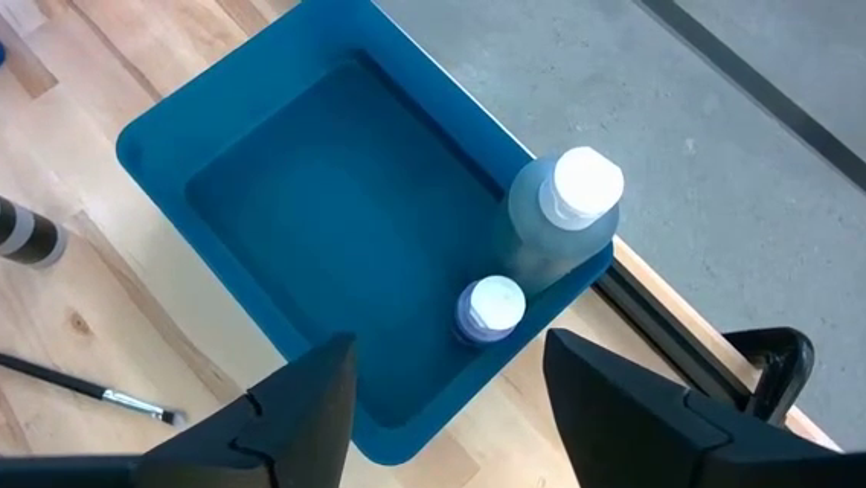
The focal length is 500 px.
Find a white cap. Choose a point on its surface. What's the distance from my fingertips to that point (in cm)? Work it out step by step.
Where the fingertips would meet: pixel (463, 355), depth ≈ 10.9 cm
White cap: pixel (490, 310), depth ≈ 24.1 cm
Forward = object depth − fingertip depth = 24.1 − 10.9 = 13.2 cm
Right of the fingertips ≈ 2.6 cm
Down from the fingertips ≈ 0.1 cm
Total distance = √(forward² + right² + down²) = √(13.2² + 2.6² + 0.1²) = 13.5 cm
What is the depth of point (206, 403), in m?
0.32
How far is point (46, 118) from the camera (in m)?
0.36
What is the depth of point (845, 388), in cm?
116.5
